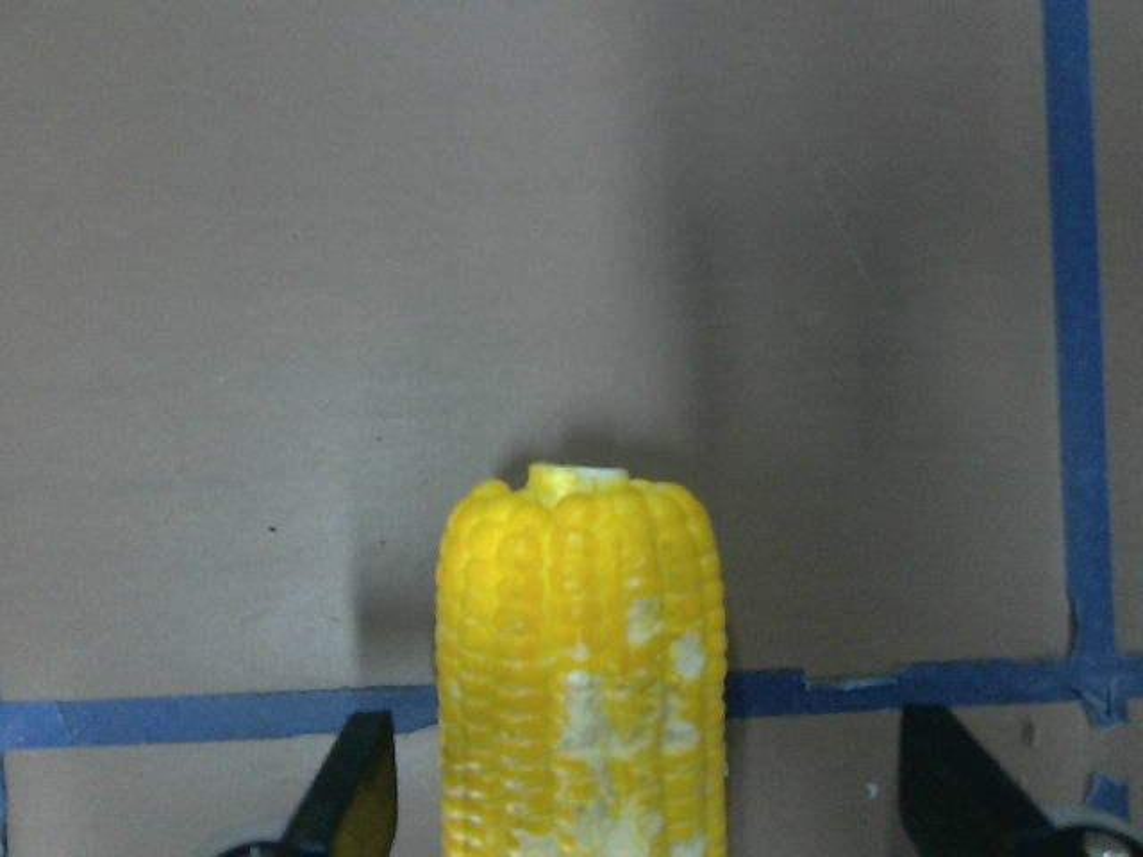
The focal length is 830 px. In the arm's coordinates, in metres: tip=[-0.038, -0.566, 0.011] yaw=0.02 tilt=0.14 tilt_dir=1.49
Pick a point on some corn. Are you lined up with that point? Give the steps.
Corn: pixel (581, 620)
Where the gripper would land: (640, 728)
Offset right in the image: about -0.011 m
Offset up in the image: about 0.028 m
Image right, in the arm's axes = (cos(yaw), sin(yaw)) = (cos(0.02), sin(0.02)) = (1.000, 0.020)
Image up, in the arm's axes = (-sin(yaw), cos(yaw)) = (-0.020, 1.000)
Move = offset right * image right + offset up * image up = -0.011 * (1.000, 0.020) + 0.028 * (-0.020, 1.000) = (-0.012, 0.028) m
Target = tip + move = (-0.038, -0.566) + (-0.012, 0.028) = (-0.050, -0.538) m
Distance to move = sqrt((-0.012)^2 + 0.028^2) = 0.030 m
Lined up (within 0.02 m)? 0.030 >= 0.02, so no
